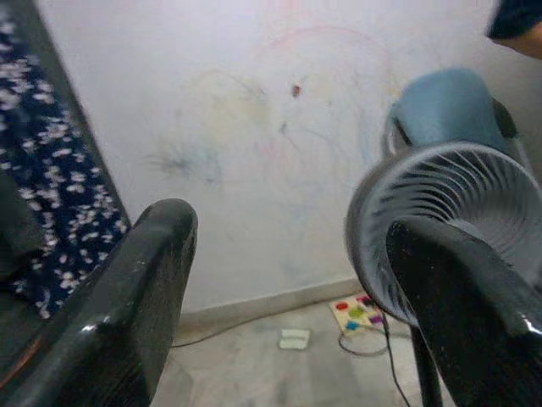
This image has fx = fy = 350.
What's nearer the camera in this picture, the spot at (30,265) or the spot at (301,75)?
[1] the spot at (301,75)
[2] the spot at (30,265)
2
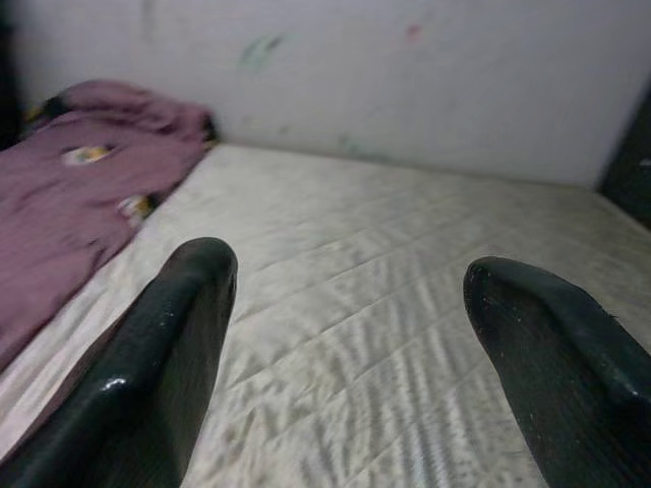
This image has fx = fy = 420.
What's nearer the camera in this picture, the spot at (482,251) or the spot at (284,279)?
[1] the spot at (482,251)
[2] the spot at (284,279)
2
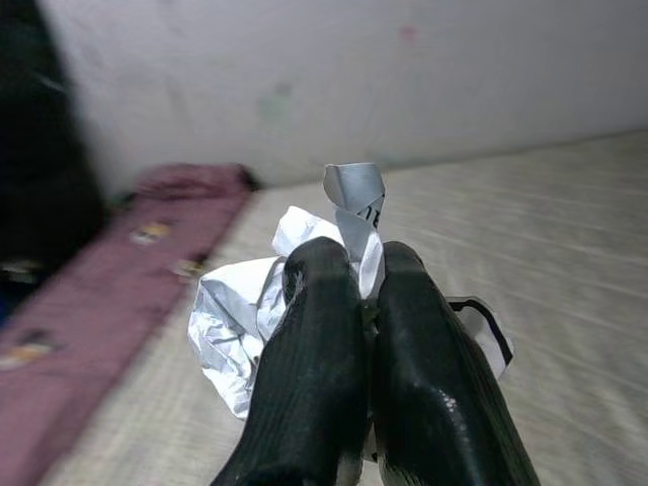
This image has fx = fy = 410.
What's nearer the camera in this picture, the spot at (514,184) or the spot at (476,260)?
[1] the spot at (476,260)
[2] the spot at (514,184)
1
